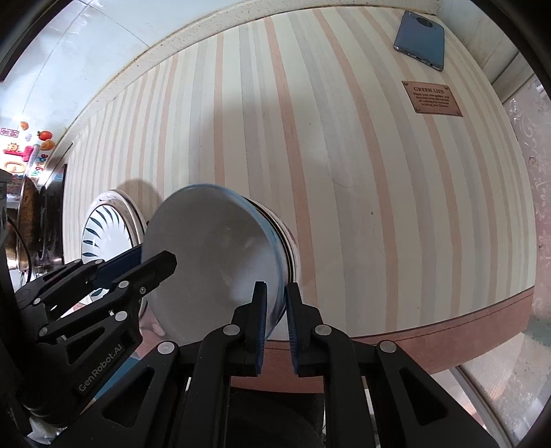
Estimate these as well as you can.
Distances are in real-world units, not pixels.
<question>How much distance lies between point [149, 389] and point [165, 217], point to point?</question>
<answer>I get 4.7 inches.</answer>
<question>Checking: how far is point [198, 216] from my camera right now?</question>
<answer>About 6.0 inches.</answer>
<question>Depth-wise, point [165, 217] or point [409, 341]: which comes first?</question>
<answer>Point [165, 217] is the nearer one.</answer>
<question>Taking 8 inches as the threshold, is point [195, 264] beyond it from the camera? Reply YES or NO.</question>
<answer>NO.</answer>
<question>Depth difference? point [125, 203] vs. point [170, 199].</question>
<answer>About 3.1 inches further away.</answer>
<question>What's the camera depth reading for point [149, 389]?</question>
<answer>Maybe 1.7 inches.</answer>
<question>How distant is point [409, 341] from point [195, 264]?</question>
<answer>My estimate is 8.6 inches.</answer>
